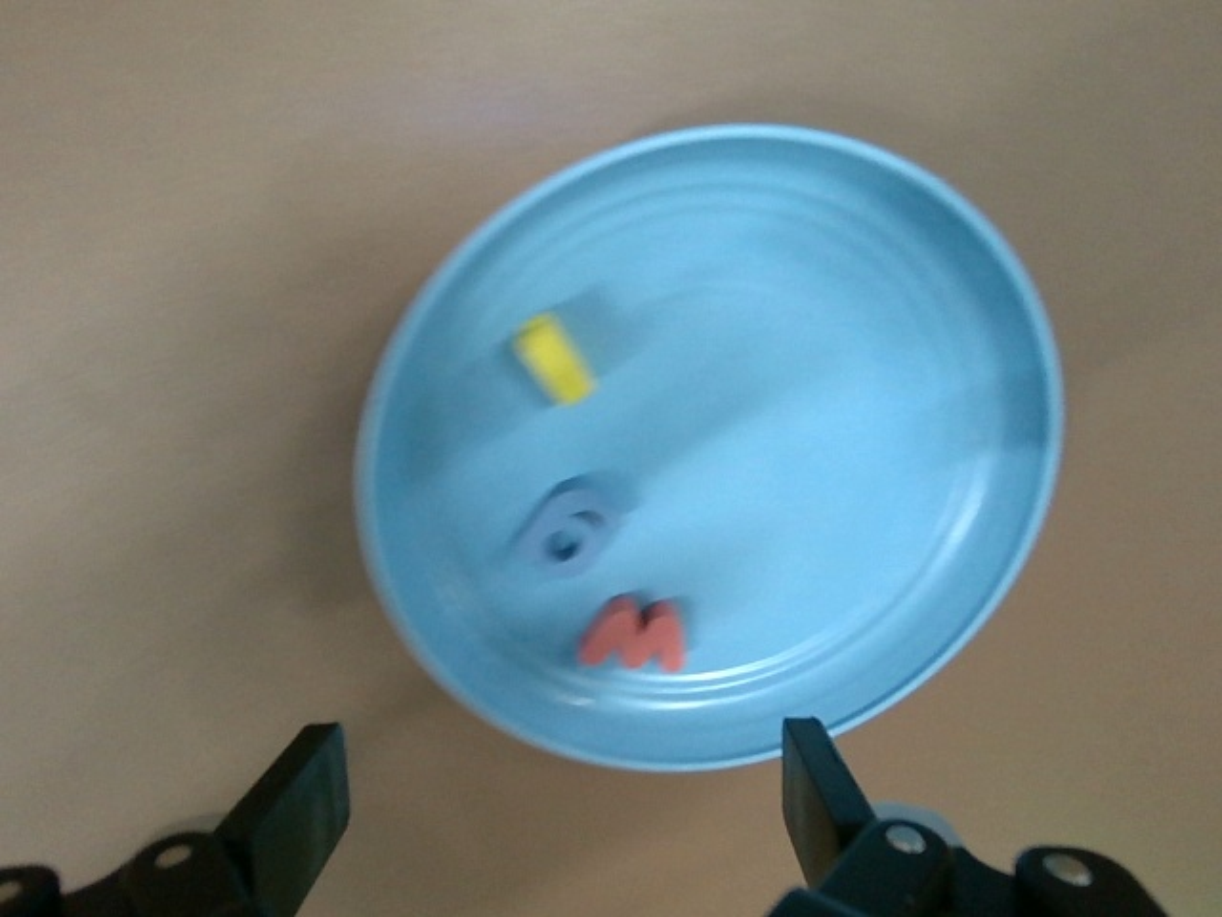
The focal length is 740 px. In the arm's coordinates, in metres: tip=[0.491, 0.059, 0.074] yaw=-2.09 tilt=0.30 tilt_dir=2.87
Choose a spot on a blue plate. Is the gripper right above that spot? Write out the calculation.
Blue plate: at (816, 428)
Going straight down, the gripper lands at: (559, 564)
Error right in the picture ≈ 0.079 m
Error up in the picture ≈ 0.039 m
Picture right, in the arm's axes = (cos(yaw), sin(yaw)) = (cos(-2.09), sin(-2.09)) = (-0.496, -0.868)
Picture up, in the arm's axes = (-sin(yaw), cos(yaw)) = (0.868, -0.496)
Move = error right × picture right + error up × picture up = 0.079 × (-0.496, -0.868) + 0.039 × (0.868, -0.496) = (-0.005, -0.088) m
Target = tip + move = (0.491, 0.059) + (-0.005, -0.088) = (0.486, -0.029) m
Distance to move = √((-0.005)² + (-0.088)²) = 0.088 m
Lined up (within 0.02 m)? 0.088 ≥ 0.02, so no
